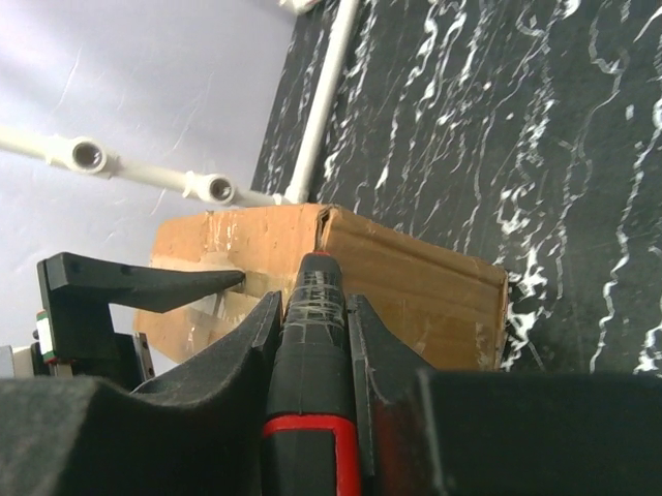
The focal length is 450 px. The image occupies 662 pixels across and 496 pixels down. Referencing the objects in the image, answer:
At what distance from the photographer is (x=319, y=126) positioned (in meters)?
0.65

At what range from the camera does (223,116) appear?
33.69 inches

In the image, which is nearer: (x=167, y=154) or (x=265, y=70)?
(x=167, y=154)

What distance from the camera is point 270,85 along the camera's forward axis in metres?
0.86

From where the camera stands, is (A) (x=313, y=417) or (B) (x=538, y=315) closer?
(A) (x=313, y=417)

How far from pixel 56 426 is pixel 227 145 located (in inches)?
34.69

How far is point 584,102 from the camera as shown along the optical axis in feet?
1.14

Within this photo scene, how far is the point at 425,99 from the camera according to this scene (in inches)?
19.71

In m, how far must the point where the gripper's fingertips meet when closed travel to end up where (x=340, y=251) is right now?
0.10

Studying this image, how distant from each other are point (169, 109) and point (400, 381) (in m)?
0.83

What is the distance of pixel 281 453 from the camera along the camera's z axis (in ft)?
0.25

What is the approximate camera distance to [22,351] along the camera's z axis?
0.735 feet

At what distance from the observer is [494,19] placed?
0.44 metres

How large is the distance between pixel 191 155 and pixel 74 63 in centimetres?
22.8

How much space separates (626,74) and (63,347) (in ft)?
1.37

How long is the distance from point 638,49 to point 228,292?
0.35 metres

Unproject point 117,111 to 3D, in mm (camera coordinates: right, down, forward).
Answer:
(-361, -232, 763)

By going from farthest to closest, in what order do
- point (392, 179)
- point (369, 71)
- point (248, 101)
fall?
point (248, 101)
point (369, 71)
point (392, 179)

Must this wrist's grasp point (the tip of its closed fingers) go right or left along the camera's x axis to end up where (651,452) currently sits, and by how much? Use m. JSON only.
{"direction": "right", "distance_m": 0.027}

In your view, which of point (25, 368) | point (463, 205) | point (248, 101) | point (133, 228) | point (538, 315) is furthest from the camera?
point (248, 101)

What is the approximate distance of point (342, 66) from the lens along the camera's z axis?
2.149 feet

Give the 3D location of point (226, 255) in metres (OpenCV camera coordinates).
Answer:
(-0.081, 0.006, 0.350)

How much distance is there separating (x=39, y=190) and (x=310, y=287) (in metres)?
0.77

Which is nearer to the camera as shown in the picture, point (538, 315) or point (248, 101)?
point (538, 315)

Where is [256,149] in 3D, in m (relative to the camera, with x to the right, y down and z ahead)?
(-0.143, -0.189, 0.863)

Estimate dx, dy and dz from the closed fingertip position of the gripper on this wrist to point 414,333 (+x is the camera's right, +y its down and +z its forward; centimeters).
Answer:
(5.6, 3.3, 12.2)

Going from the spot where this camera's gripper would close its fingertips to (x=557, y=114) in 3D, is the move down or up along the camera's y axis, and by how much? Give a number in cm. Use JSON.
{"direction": "up", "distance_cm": 13.0}
